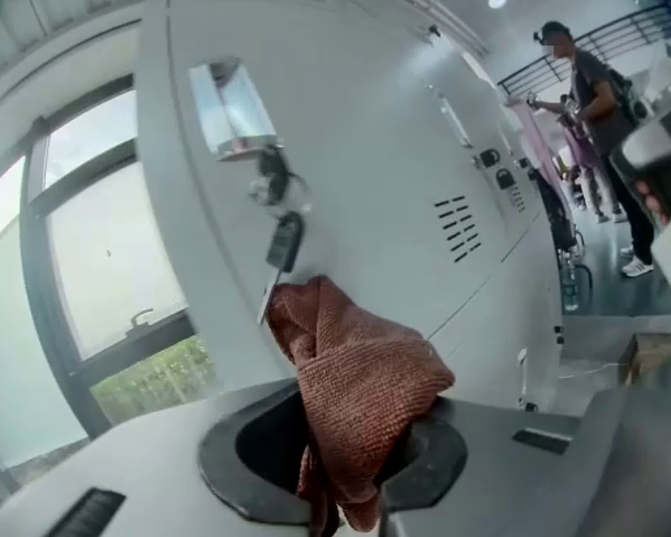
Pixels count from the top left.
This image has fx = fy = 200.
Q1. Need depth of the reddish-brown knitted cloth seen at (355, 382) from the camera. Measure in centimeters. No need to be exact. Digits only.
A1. 7

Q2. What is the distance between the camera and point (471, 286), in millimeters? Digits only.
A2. 193

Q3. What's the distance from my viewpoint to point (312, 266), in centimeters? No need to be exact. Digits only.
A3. 12

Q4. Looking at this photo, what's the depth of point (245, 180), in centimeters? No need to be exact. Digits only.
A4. 11

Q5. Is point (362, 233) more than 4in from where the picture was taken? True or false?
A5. True.

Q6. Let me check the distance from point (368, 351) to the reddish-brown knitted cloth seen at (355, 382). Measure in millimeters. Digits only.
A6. 13

